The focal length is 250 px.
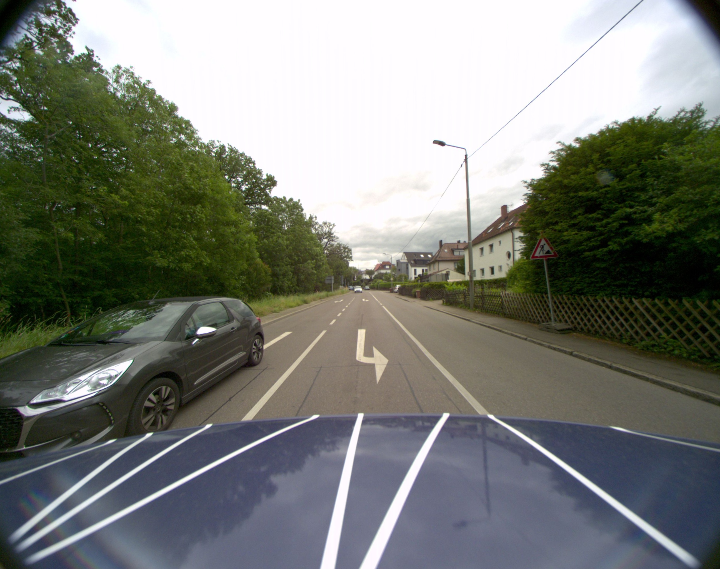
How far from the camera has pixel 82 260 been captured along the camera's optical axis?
11.7 metres

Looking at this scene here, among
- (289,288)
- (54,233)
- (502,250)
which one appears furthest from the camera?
(289,288)

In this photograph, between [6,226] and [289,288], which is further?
[289,288]

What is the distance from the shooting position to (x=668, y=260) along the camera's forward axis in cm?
516

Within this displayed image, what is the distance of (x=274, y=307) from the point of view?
619 inches

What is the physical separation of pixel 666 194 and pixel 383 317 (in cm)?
998

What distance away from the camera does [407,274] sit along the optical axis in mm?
79086

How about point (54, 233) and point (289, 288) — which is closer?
point (54, 233)

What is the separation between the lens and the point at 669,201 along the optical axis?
5012mm

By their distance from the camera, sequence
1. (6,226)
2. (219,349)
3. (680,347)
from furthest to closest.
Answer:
1. (6,226)
2. (680,347)
3. (219,349)

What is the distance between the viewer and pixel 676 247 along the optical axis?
185 inches

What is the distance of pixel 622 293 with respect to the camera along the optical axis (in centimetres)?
603

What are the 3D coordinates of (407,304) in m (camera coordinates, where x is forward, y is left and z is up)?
(22.28, -4.10, -1.47)

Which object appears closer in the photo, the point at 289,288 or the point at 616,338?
the point at 616,338

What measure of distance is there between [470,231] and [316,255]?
29935 mm

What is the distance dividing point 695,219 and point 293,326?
11.5 m

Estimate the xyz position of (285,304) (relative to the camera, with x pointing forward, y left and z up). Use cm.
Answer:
(1836, 548, -122)

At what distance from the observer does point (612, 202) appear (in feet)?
18.5

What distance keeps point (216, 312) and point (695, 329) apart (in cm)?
862

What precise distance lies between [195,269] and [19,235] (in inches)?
279

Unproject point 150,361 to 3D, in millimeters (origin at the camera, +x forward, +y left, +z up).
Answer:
(2827, 2364, -830)

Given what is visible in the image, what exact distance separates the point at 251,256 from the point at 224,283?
485cm

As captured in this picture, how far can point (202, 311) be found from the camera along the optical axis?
3911mm
